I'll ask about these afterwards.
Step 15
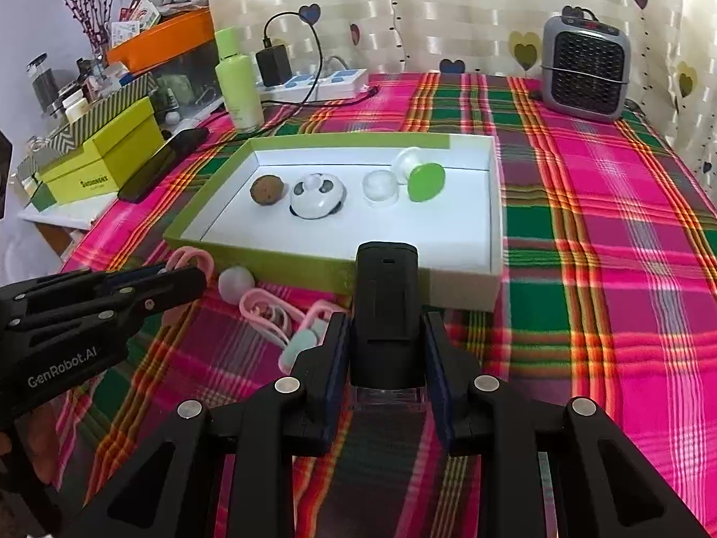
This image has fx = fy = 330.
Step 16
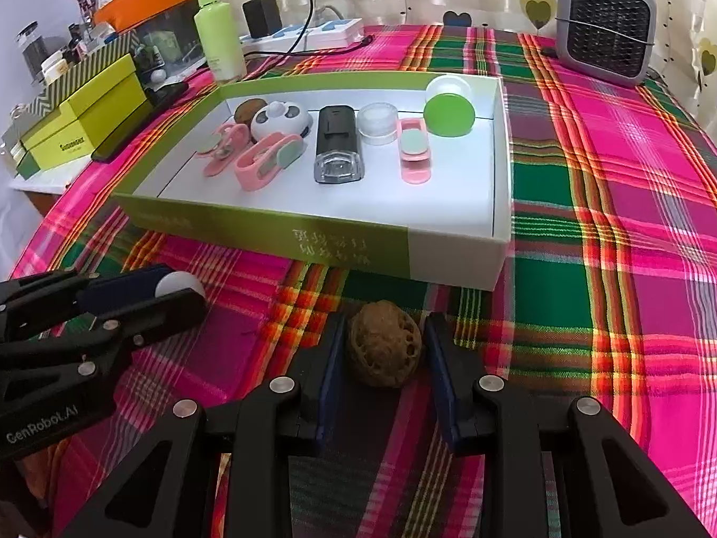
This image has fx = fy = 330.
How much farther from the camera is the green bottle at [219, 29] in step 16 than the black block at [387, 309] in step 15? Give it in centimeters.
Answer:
18 cm
